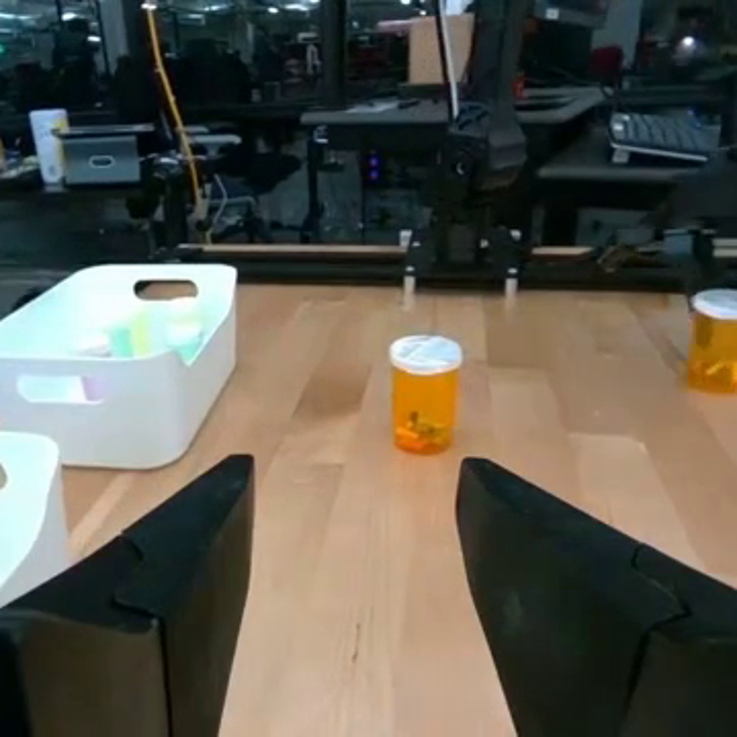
The orange medicine bottle located at column 424, row 355: left or right of the hand?
Answer: My answer: right.
Measured only along the gripper's pointing direction, how far away from the fingertips is the orange medicine bottle located at column 424, row 355?
Answer: Still 30.3 cm.
